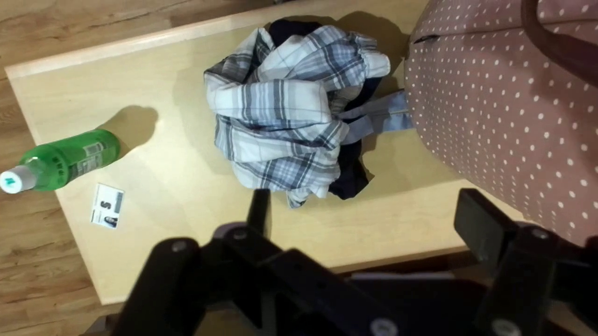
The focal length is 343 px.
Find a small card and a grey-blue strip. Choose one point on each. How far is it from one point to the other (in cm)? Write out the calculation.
Small card: pixel (107, 205), depth ≈ 66.5 cm
Grey-blue strip: pixel (385, 112), depth ≈ 59.7 cm
Offset in the image plane ≈ 55.0 cm
Depth offset = 66.5 − 59.7 = 6.8 cm
Straight-line distance = √(offset in the image plane² + depth offset²) = √(55.0² + 6.8²) = 55.4 cm
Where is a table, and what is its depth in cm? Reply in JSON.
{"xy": [137, 240], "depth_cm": 68.4}
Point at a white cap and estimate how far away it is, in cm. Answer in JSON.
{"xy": [17, 178], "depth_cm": 43.3}
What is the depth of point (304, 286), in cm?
8.5
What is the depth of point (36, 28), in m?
1.024
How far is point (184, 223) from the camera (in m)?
0.670
